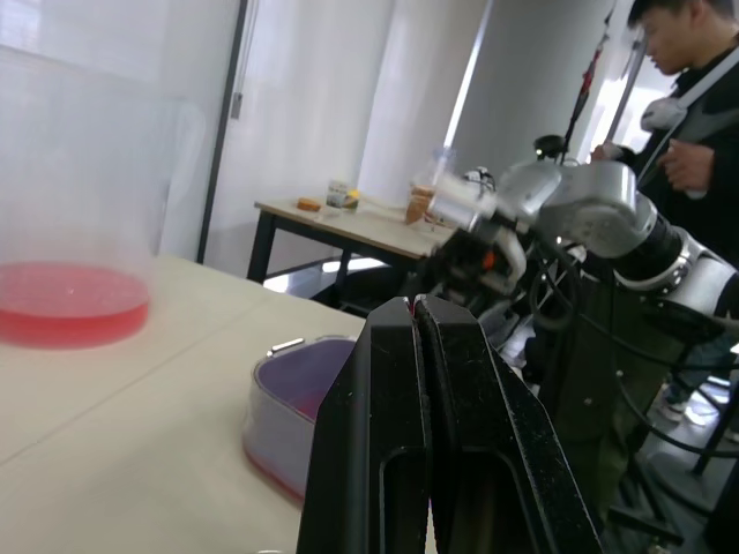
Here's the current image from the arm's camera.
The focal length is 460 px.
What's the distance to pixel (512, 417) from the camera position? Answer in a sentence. The distance from the camera to pixel (512, 417) is 0.060 m.
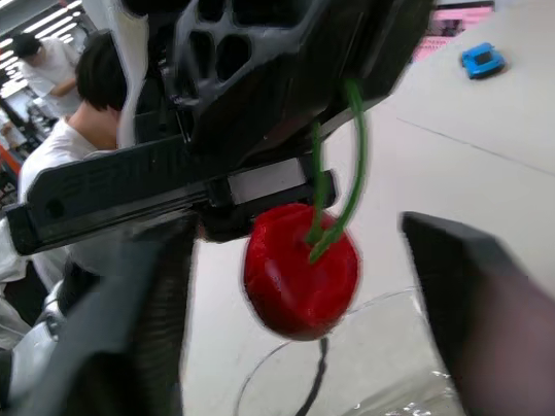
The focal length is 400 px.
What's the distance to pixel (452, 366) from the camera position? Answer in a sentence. The distance from the camera to pixel (452, 366) is 0.083 m.
